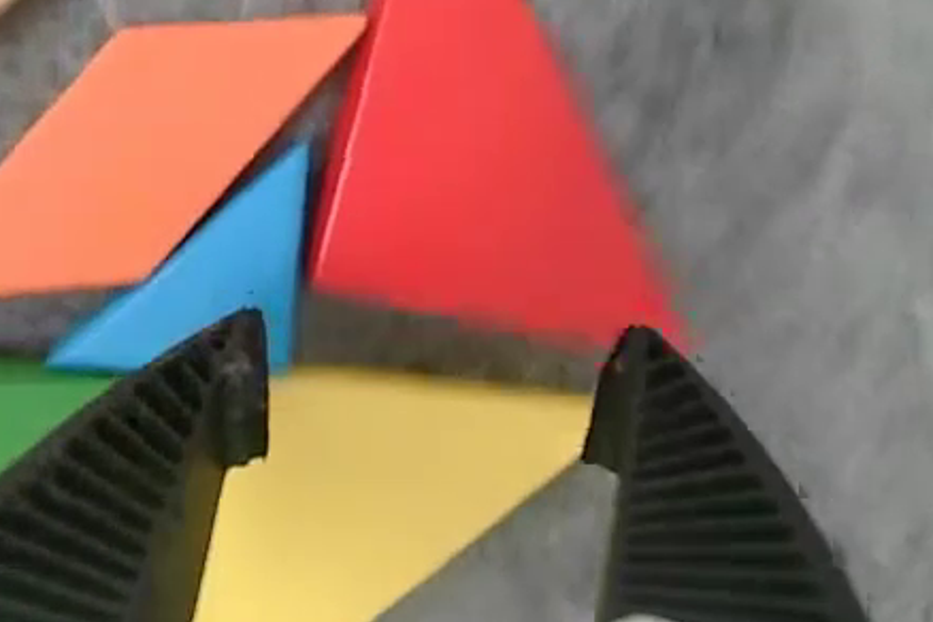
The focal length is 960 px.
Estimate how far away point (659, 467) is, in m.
0.097
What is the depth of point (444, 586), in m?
0.167
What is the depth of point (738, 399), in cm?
17.7
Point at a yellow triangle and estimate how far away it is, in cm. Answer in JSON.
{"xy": [354, 499], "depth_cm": 15.2}
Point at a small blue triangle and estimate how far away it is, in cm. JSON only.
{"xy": [205, 288], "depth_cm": 14.0}
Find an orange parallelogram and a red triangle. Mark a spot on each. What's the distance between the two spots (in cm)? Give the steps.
Orange parallelogram: pixel (133, 160), depth: about 13.6 cm
Red triangle: pixel (461, 160), depth: about 14.8 cm
Difference across the image: about 4.8 cm
Depth difference = 14.8 - 13.6 = 1.2 cm
Distance = sqrt(difference across the image^2 + depth difference^2) = sqrt(4.8^2 + 1.2^2) = 4.9 cm
